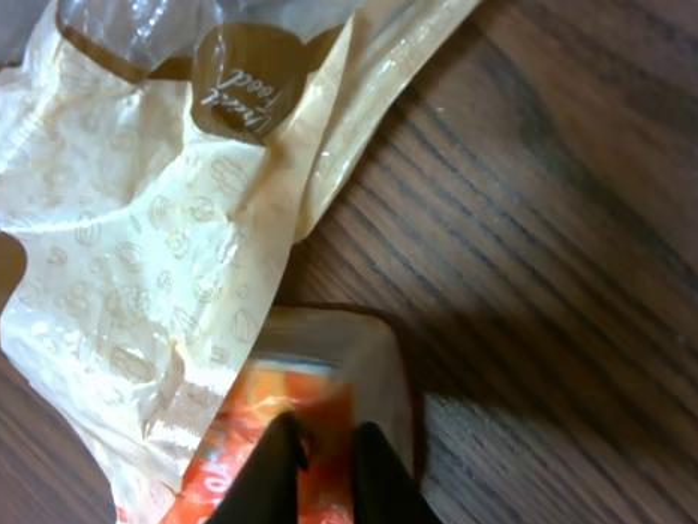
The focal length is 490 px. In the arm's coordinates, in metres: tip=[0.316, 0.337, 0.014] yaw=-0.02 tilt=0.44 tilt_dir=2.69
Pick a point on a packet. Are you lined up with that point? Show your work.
Packet: pixel (131, 136)
Going straight down, the gripper lands at: (337, 445)
Error right in the picture ≈ -0.028 m
Error up in the picture ≈ 0.058 m
Picture right, in the arm's axes = (cos(yaw), sin(yaw)) = (cos(-0.02), sin(-0.02)) = (1.000, -0.020)
Picture up, in the arm's axes = (-sin(yaw), cos(yaw)) = (0.020, 1.000)
Move = error right × picture right + error up × picture up = -0.028 × (1.000, -0.020) + 0.058 × (0.020, 1.000) = (-0.027, 0.059) m
Target = tip + move = (0.316, 0.337) + (-0.027, 0.059) = (0.289, 0.396) m
Distance to move = √((-0.027)² + 0.059²) = 0.065 m
Lined up (within 0.02 m)? 0.065 ≥ 0.02, so no
